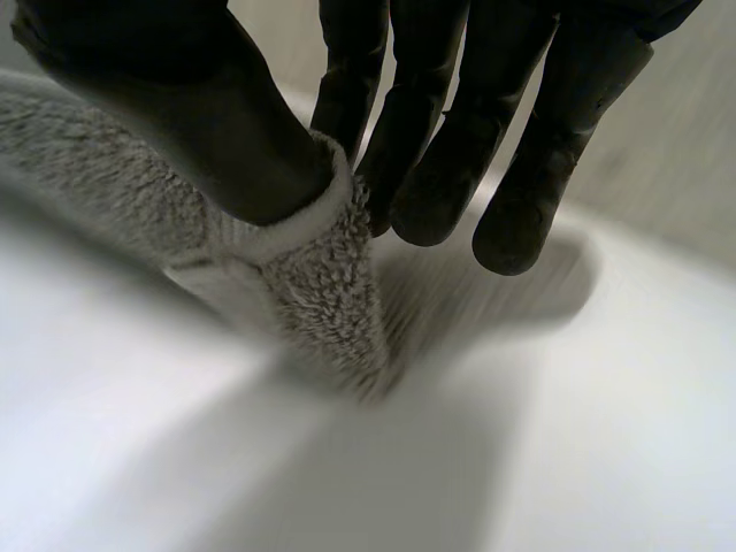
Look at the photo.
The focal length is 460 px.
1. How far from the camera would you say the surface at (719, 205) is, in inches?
20.0 in
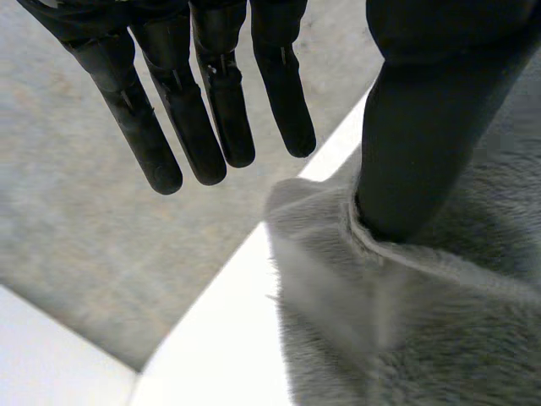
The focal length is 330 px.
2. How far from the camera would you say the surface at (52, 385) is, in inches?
17.6 in
